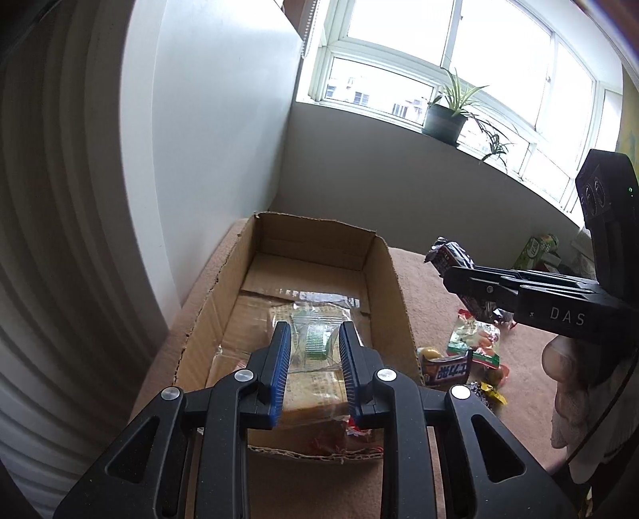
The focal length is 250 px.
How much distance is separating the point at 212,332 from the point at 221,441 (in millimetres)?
154

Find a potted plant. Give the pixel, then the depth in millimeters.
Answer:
(445, 118), 592 millimeters

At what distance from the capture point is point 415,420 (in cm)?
5.4

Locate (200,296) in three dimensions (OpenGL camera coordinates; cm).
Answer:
(-13.1, -3.6, -26.0)

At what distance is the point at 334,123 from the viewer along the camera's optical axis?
2.108 feet

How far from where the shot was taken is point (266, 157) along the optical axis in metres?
0.515

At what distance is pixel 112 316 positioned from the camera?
0.721 feet

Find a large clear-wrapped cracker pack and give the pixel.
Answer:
(312,393)

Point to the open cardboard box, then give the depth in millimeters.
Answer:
(383, 276), 271 millimeters

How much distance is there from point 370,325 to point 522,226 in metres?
0.998

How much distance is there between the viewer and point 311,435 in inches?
6.20

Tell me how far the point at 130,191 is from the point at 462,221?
95.8 centimetres

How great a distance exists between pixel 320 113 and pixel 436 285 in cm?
58.1

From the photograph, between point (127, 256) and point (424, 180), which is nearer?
point (127, 256)

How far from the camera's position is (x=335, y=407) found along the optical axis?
5.86 inches

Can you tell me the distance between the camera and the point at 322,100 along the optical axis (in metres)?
1.184

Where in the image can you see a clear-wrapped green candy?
(316, 340)

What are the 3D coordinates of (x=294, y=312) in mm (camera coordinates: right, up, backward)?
(-18, -42, -217)

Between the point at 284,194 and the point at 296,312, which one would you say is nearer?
the point at 296,312

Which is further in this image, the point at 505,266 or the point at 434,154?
the point at 505,266

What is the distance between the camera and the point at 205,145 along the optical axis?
0.225m
